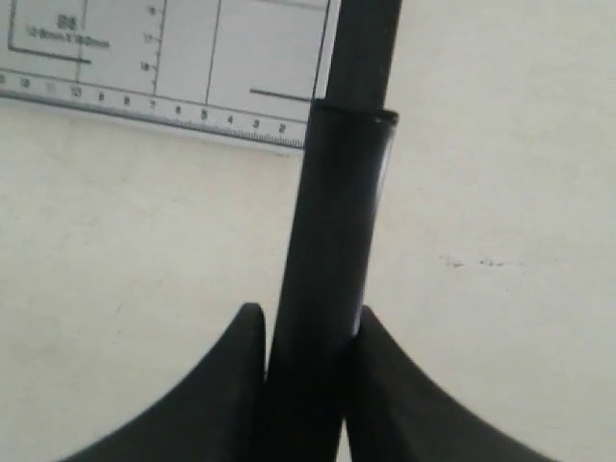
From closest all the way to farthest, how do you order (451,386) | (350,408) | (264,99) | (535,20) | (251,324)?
(350,408), (251,324), (264,99), (535,20), (451,386)

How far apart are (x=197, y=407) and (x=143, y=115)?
0.141m

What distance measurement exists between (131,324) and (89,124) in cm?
9.9

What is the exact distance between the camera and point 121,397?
24.0cm

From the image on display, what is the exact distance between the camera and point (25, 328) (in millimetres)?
240

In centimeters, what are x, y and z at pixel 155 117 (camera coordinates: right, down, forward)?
(-5.8, -3.4, 18.8)

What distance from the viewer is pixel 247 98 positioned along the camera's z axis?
18.5 centimetres

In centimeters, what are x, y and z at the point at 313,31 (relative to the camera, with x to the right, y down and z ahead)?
(0.4, -6.5, 17.9)

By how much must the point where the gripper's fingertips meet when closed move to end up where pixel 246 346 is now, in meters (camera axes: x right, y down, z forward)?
(-0.011, -0.007, -0.029)

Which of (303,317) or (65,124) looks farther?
(65,124)

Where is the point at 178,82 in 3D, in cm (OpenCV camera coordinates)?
(-4.8, -4.7, 18.6)

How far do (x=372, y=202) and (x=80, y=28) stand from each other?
155 mm

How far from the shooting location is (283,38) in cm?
18.0

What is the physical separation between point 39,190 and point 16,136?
28 millimetres

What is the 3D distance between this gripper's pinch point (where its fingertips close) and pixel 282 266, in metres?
0.110

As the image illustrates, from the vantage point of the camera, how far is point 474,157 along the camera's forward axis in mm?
218

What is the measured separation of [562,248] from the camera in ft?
0.723

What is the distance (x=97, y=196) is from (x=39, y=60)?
2.69 inches

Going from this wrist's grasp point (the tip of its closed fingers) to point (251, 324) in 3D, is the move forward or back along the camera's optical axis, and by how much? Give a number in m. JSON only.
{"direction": "back", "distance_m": 0.018}

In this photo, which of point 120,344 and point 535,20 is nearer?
point 535,20

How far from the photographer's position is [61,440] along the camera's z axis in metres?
0.244

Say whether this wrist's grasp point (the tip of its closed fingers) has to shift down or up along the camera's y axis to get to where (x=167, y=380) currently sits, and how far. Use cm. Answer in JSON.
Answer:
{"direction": "down", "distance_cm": 5.3}

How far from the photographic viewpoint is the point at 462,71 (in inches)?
8.45

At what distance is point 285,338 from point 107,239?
0.552 ft

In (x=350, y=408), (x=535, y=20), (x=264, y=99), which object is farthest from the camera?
(x=535, y=20)

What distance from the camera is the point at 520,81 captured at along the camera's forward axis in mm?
213
